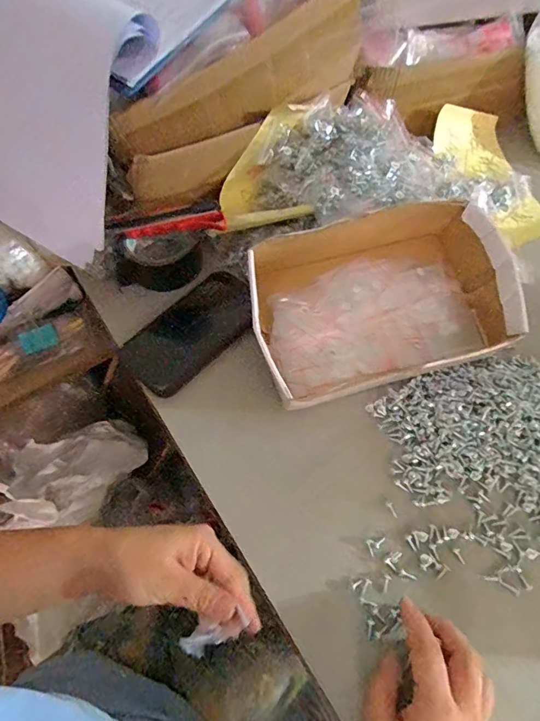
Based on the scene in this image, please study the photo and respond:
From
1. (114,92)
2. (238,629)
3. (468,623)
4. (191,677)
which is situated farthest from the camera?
(191,677)

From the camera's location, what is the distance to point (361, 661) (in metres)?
0.33

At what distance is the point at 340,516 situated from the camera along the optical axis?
0.39 metres

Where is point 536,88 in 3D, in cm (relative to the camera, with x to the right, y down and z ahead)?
(37.2, -37.9, 60.4)

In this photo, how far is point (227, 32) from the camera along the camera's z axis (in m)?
0.40

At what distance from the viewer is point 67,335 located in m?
0.56

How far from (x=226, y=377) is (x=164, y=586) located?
20.7 cm

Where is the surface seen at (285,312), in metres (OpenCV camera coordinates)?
(0.017, -0.051, 0.461)

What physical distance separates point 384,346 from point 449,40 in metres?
0.48

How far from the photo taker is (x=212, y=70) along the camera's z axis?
1.372 ft

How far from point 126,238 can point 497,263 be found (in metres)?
0.41

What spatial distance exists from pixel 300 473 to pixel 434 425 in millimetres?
139

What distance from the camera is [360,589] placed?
1.189 ft

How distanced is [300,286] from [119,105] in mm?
241

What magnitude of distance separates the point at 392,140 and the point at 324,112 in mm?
89

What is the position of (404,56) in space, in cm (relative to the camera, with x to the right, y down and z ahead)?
(18.4, -41.6, 59.2)

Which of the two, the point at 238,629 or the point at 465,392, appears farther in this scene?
the point at 465,392

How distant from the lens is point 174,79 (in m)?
0.41

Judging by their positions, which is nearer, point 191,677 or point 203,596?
point 203,596

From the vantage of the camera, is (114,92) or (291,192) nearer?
(114,92)

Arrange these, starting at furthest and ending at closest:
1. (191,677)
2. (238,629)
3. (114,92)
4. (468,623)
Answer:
(191,677) → (114,92) → (468,623) → (238,629)

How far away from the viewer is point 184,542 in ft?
1.08

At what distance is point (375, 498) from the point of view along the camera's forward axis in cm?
39.8
